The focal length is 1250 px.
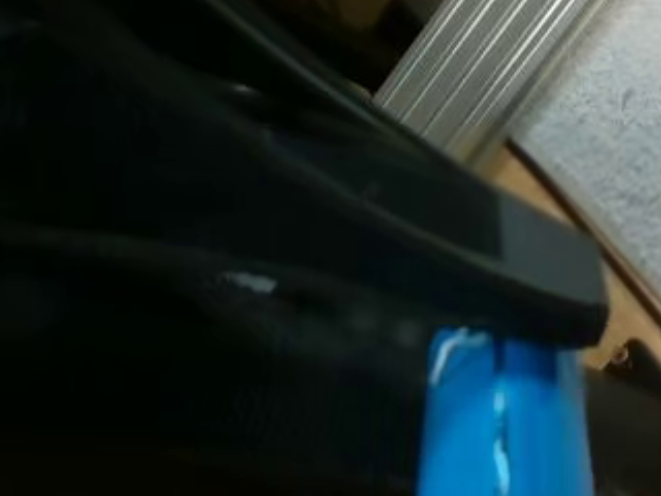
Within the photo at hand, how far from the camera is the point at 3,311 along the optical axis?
0.152 meters

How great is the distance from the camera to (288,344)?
0.532ft

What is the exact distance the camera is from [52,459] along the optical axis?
15.1 centimetres

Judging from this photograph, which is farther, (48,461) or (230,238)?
(48,461)

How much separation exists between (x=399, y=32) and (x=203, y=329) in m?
1.713

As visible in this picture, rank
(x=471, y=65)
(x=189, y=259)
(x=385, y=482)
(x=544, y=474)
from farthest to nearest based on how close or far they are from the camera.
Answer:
(x=471, y=65)
(x=385, y=482)
(x=189, y=259)
(x=544, y=474)

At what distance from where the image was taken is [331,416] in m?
0.158

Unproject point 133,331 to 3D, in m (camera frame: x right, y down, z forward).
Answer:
(-0.024, 0.010, 0.155)

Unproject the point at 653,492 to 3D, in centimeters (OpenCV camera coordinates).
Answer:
(10.6, 8.1, 40.8)

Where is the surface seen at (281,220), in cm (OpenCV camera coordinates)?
(-0.5, -0.3, 13.0)

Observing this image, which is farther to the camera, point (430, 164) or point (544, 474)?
point (430, 164)

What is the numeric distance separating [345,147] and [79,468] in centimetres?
4.9

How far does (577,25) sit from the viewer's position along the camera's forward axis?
53.6cm

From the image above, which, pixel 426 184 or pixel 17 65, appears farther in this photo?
pixel 426 184

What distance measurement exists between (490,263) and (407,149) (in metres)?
0.023

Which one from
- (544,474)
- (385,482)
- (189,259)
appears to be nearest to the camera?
(544,474)

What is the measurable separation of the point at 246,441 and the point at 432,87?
1.461ft

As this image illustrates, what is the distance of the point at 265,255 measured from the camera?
0.132 m

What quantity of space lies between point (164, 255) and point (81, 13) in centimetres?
2.5

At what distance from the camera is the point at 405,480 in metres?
0.156

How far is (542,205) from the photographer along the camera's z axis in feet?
1.739

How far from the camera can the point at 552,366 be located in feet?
0.425
